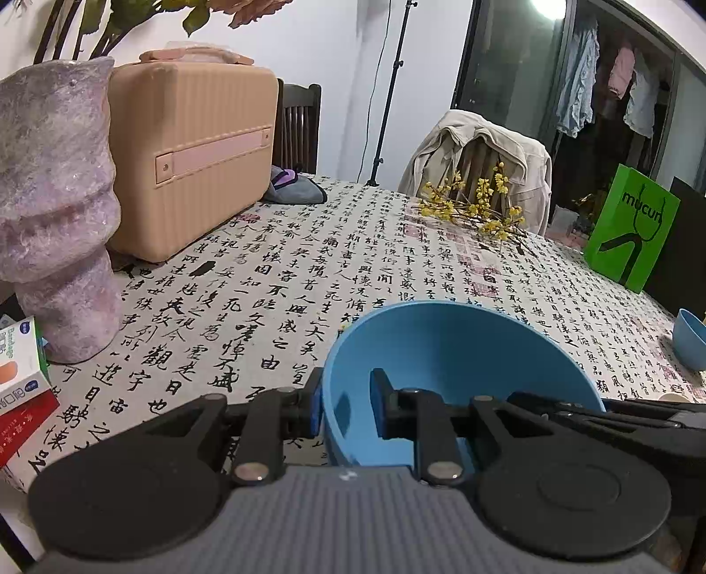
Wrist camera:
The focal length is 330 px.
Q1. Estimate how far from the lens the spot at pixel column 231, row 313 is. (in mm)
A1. Approximately 318 mm

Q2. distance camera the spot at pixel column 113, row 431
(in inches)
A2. Approximately 7.3 in

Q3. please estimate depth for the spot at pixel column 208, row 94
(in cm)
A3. Approximately 30.7 cm

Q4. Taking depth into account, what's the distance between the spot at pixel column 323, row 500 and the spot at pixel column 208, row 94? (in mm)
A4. Approximately 404 mm

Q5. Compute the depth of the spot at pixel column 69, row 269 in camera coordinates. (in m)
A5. Approximately 0.184 m

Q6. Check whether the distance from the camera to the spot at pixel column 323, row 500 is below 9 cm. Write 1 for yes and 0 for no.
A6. 1

